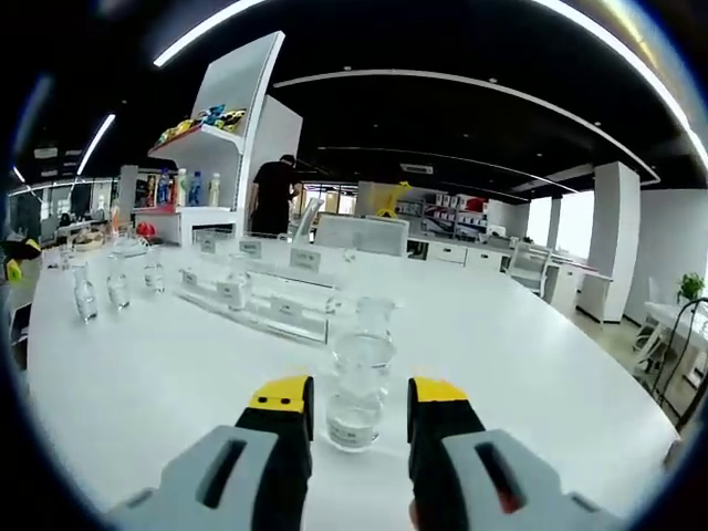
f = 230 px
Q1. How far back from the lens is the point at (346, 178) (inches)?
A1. Looks like 224.5 in.

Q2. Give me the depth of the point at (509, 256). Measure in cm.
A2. Somewhere near 217.0 cm.

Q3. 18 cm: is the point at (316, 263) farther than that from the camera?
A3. Yes.

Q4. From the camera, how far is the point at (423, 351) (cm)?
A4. I'd estimate 30.3 cm.

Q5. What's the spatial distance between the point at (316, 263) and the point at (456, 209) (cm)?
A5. roughly 610.7 cm

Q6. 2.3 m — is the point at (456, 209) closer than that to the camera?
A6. No.

